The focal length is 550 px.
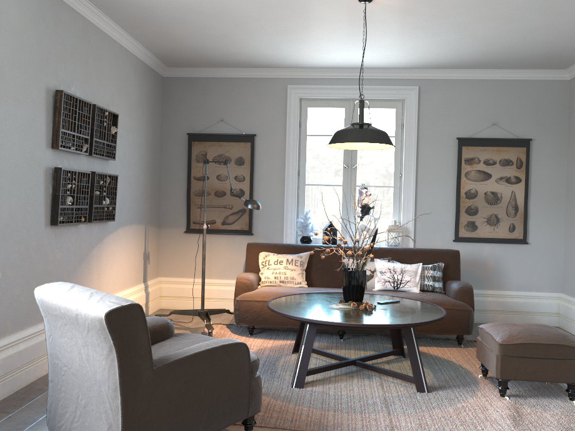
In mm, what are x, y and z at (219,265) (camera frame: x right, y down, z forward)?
(-779, 572, 6305)

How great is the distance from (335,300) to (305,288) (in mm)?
969

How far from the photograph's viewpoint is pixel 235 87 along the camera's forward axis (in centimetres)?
626

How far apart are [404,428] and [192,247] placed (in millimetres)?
3808

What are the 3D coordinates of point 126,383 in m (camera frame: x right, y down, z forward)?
(-0.66, 0.69, 2.28)

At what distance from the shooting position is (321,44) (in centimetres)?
519

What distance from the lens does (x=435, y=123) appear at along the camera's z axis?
608 cm

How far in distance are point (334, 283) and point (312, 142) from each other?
65.7 inches

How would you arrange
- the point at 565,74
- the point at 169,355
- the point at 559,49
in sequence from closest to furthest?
the point at 169,355, the point at 559,49, the point at 565,74

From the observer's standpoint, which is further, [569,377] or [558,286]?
[558,286]

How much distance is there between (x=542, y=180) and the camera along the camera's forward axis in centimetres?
599

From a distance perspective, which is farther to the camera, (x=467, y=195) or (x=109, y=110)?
(x=467, y=195)

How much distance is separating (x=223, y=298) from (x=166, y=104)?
232 cm

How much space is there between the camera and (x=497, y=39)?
491cm

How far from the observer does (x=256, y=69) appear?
6.17 metres

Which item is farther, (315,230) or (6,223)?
(315,230)

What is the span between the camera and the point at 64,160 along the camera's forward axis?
410cm

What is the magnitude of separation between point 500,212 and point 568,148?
38.3 inches

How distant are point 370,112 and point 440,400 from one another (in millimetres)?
3551

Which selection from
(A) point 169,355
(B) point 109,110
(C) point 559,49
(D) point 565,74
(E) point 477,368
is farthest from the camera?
(D) point 565,74

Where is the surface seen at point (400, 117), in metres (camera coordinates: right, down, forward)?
(1.26, -1.09, 6.15)

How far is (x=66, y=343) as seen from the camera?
8.51ft

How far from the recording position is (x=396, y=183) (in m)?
6.16
